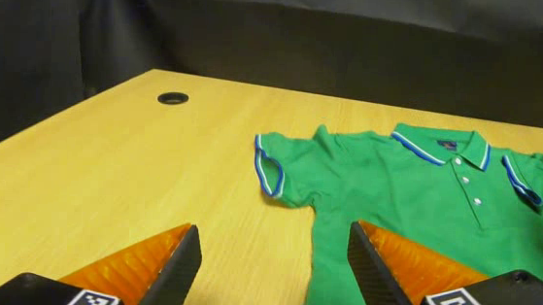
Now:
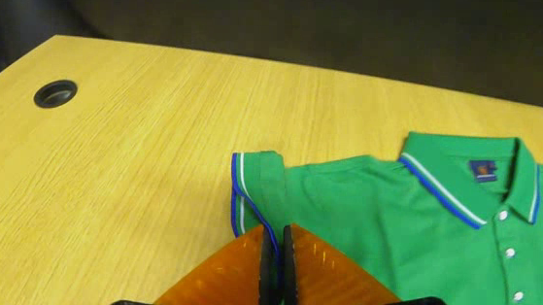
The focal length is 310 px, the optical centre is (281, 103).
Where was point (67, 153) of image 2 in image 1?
[192, 123]
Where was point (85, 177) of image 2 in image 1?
[209, 132]
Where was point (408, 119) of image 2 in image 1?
[398, 119]
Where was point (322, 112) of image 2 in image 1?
[344, 115]
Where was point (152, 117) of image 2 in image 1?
[244, 111]
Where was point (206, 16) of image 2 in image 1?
[271, 61]
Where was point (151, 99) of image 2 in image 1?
[240, 104]
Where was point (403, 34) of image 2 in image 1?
[393, 72]
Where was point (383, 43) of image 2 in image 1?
[381, 78]
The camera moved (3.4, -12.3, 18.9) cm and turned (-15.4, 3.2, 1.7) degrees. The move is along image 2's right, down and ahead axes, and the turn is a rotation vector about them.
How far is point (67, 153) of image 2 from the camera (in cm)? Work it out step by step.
Match in image 1: (192, 123)
Lens distortion: too large to triangulate
Estimated depth ~ 21.3 cm
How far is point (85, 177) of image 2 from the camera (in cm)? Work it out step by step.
Match in image 1: (209, 132)
Lens distortion: too large to triangulate
Estimated depth ~ 19.8 cm
